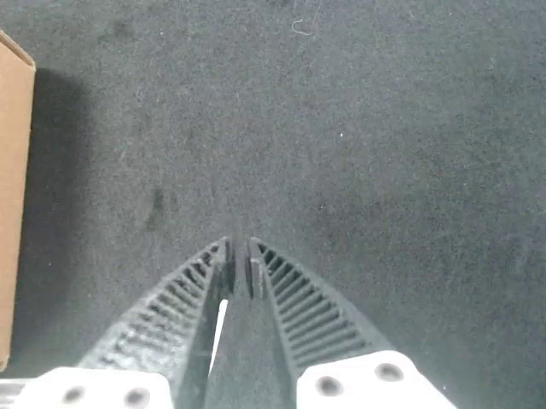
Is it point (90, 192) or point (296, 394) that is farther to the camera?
point (90, 192)

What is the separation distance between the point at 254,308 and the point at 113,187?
90 millimetres

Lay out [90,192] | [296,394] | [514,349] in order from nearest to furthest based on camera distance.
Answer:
1. [296,394]
2. [514,349]
3. [90,192]

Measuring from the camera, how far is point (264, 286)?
112 millimetres

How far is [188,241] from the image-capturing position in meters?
0.184

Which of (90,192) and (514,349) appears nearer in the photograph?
(514,349)

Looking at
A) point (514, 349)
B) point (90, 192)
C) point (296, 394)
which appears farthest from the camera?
point (90, 192)

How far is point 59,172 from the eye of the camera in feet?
0.637

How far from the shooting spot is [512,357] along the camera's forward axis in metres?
0.164

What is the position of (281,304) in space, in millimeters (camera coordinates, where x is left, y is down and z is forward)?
(-4, 28, 101)

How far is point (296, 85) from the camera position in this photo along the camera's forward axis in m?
0.194

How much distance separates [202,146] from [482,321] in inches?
5.91

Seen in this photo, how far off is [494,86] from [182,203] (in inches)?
6.30

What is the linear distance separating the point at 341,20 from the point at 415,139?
0.072 m

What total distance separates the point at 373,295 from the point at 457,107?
98 millimetres

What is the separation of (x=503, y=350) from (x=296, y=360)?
128 mm

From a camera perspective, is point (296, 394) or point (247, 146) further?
point (247, 146)

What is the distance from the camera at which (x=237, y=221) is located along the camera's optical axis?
0.605 feet

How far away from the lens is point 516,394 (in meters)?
0.161

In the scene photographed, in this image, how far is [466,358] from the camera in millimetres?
166

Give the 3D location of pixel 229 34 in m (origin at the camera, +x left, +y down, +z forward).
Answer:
(0.020, -0.085, 0.201)

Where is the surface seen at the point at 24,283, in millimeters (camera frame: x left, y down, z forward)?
(117, 40, 186)

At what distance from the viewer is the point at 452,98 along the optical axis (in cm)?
18.7
